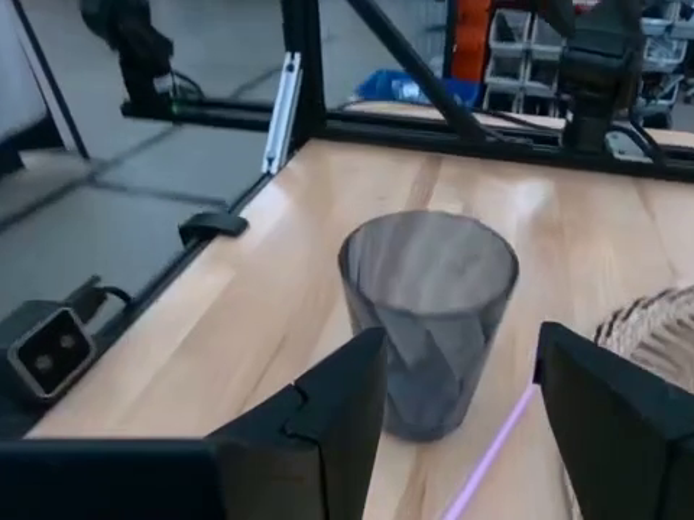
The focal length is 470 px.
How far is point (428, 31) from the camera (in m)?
2.52
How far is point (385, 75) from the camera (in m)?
2.42
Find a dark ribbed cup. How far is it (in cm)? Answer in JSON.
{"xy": [428, 265], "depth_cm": 27.5}
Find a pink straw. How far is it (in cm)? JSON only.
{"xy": [473, 483], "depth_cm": 25.7}
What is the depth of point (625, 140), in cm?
59.7
